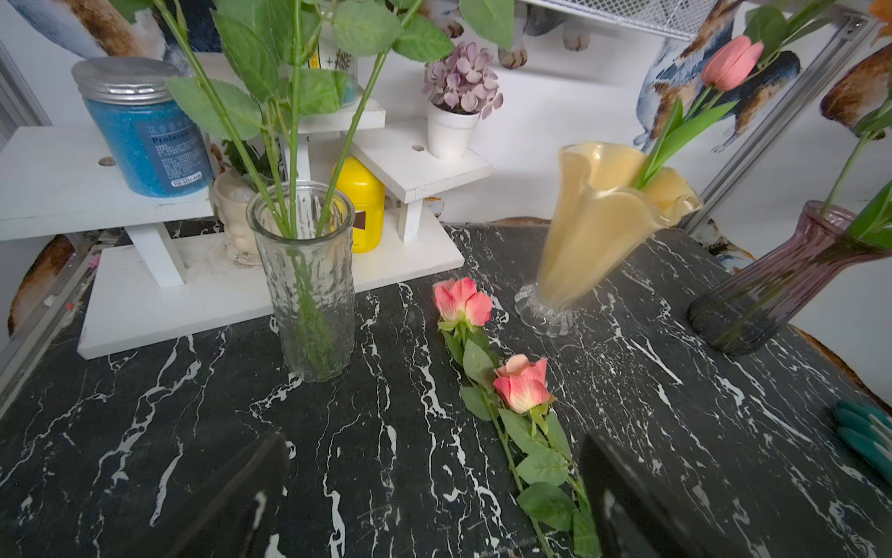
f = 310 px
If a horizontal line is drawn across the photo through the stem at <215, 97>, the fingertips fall below it.
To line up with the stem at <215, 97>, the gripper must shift left.
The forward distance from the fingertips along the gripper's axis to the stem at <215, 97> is 15.2 centimeters.
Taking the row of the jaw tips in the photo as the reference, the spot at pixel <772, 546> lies below it.
